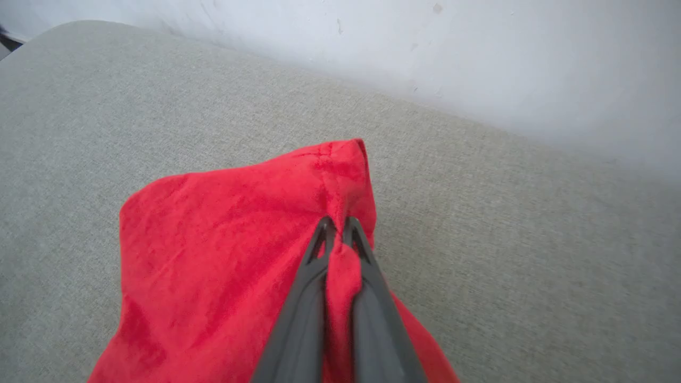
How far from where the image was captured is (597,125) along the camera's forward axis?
0.954 ft

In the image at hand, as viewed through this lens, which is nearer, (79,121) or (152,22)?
(79,121)

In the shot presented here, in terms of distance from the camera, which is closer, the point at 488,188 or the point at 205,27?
the point at 488,188

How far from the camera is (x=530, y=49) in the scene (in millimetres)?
265

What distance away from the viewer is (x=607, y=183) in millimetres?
218

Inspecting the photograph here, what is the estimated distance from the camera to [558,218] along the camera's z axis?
199mm

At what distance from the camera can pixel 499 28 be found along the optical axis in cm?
26.3

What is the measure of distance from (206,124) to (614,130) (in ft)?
1.46

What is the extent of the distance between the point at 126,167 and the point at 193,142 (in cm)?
6.1

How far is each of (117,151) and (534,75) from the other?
435mm

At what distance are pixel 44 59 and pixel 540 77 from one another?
0.65m

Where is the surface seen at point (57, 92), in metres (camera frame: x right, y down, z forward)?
(-0.338, -0.119, 0.301)

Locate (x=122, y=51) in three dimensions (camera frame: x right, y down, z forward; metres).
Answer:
(-0.292, -0.188, 0.346)

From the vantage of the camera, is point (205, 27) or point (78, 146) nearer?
point (78, 146)

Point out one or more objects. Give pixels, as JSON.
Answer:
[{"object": "stitched hem", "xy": [340, 151]}]

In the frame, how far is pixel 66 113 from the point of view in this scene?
27.7 cm

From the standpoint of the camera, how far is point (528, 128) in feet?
1.11

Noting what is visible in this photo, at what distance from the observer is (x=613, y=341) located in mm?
156
